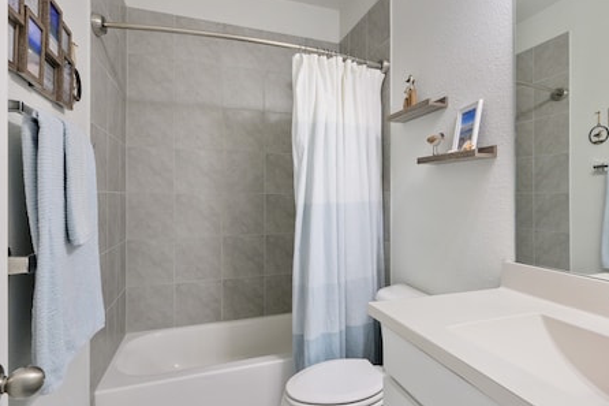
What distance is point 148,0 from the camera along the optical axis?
7.19 ft

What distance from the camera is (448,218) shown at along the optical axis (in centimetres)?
140

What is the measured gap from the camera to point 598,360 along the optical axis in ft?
2.32

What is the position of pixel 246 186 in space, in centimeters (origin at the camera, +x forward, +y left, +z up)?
(239, 38, 12)

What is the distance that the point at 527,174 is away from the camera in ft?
3.45

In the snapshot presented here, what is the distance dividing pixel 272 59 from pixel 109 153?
1.22 m

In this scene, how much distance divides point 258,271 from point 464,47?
6.05ft

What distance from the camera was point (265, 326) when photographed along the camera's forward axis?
2393 mm

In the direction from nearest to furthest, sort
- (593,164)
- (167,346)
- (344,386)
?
(593,164), (344,386), (167,346)

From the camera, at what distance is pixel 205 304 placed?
2321mm

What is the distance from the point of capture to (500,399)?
539mm

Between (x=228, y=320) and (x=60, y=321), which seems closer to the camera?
(x=60, y=321)

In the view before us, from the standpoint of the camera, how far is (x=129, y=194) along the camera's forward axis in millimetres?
2191

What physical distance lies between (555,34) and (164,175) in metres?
2.11

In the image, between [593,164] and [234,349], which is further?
[234,349]

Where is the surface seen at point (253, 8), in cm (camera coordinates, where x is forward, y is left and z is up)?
(235, 33, 133)

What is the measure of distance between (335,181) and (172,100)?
1236 millimetres

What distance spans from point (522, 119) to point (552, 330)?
66cm

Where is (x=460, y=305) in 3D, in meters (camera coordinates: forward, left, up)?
(0.94, -0.45, -0.29)

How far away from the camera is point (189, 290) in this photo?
2289 millimetres

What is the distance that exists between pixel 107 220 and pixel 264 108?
1.20 metres

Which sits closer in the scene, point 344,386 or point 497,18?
point 497,18

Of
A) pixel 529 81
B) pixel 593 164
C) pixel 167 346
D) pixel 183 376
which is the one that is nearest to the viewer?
pixel 593 164
